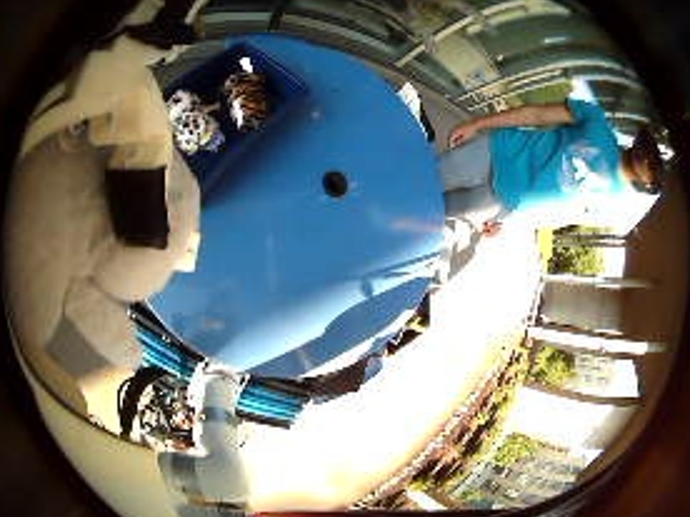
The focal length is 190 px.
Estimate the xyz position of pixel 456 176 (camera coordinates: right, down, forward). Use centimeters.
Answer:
(52.1, -37.7, 75.2)

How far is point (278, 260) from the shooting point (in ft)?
1.374

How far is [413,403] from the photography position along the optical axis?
221.7cm

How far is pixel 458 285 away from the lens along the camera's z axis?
2.572 meters

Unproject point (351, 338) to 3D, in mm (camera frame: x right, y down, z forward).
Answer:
(19, 238, 541)

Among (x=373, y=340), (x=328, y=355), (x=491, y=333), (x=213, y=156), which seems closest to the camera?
(x=213, y=156)

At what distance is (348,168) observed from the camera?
49.0cm

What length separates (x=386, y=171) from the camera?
1.833 ft

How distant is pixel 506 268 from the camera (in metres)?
3.773

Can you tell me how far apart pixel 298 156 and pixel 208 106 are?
23.6 centimetres

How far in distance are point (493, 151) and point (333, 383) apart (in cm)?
132.0

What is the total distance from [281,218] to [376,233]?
0.909 ft

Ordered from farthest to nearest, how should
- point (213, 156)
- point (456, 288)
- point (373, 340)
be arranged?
point (456, 288) > point (373, 340) > point (213, 156)

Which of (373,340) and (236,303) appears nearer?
(236,303)

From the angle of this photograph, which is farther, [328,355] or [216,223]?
[328,355]

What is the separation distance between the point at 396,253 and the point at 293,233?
1.100 feet

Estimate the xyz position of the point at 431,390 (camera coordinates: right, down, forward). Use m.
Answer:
(1.343, 2.079, 2.434)

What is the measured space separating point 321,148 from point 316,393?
100.6 cm

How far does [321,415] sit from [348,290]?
1.513m

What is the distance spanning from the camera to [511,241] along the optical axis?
3.810 meters

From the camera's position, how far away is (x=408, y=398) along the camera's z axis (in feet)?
7.033

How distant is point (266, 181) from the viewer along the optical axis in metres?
0.387

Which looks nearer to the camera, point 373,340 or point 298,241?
point 298,241
